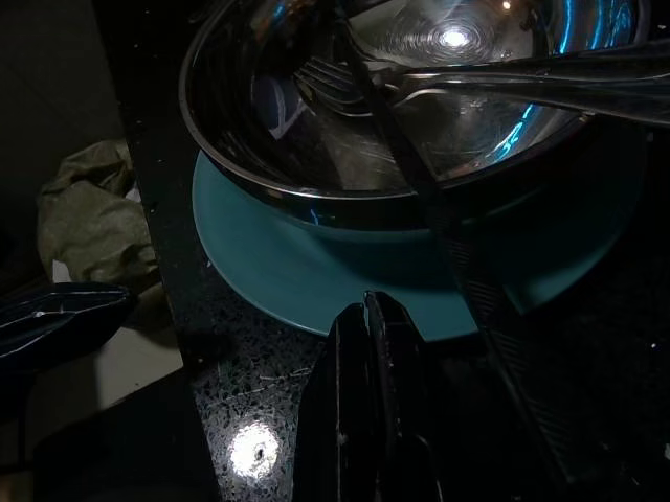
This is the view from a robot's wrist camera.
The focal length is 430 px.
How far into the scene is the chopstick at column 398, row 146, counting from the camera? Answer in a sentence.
I'd estimate 0.123 m.
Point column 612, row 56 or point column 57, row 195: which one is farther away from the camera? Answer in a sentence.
Point column 57, row 195 lies farther out.
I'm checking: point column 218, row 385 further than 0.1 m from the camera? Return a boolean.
True
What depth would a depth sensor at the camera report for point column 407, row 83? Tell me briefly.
0.186 m or so.
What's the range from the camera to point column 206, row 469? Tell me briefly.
Somewhere near 0.166 m.
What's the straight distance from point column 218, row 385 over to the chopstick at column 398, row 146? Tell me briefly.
Roughly 0.126 m in a straight line.
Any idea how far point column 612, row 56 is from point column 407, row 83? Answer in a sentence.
That's roughly 0.083 m.
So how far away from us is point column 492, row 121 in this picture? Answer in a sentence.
That's 0.169 m.
